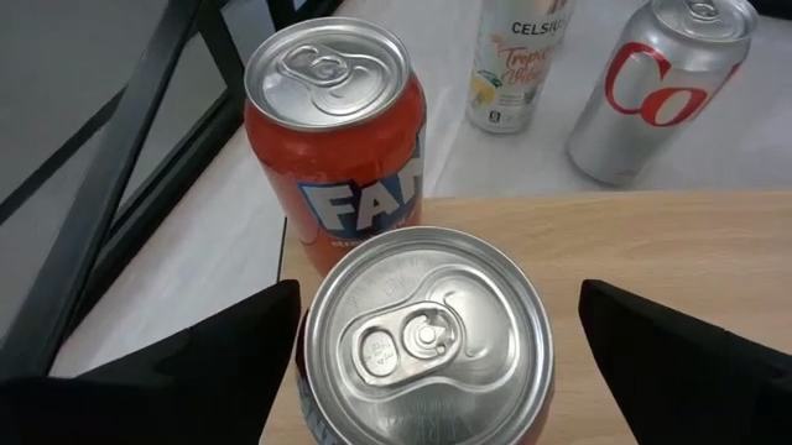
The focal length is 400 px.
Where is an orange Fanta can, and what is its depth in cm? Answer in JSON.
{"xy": [334, 136], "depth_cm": 12.3}
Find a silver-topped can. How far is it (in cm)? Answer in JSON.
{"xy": [426, 340], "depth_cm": 8.9}
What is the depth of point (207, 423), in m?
0.066
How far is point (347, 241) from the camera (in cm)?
16.5
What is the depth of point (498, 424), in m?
0.082
